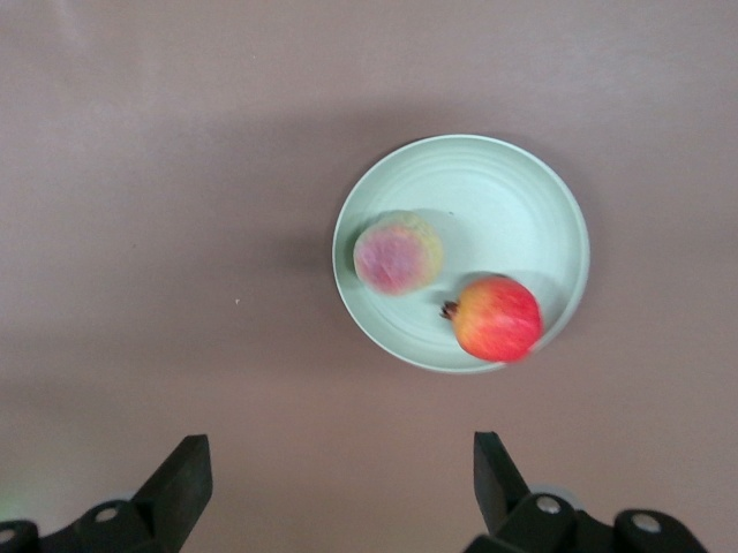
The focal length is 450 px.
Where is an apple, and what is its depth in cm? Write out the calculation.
Pixel: (498, 318)
Edge pixels: (464, 288), (529, 353)
Size in the image = √((529 - 464)² + (353 - 288)²) = 92 px
True size ≈ 7.7 cm
Depth = focal length · true size / size in the image = 450 · 7.7 / 92 = 37.7 cm
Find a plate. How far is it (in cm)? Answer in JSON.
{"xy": [507, 209], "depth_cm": 39.7}
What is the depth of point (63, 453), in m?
0.645
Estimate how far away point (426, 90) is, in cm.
37.6
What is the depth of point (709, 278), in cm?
38.5
